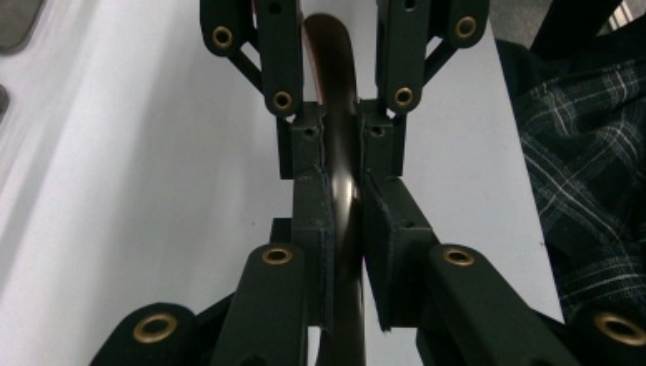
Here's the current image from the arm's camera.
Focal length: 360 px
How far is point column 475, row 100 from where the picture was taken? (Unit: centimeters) approx. 19.3 cm
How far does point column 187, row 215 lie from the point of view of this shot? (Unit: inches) approx. 6.4 in
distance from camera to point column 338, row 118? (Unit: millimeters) approx. 108 mm
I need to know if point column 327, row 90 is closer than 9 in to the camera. yes
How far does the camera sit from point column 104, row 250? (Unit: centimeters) approx. 15.3 cm
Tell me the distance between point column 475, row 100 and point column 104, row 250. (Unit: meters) approx. 0.194 m
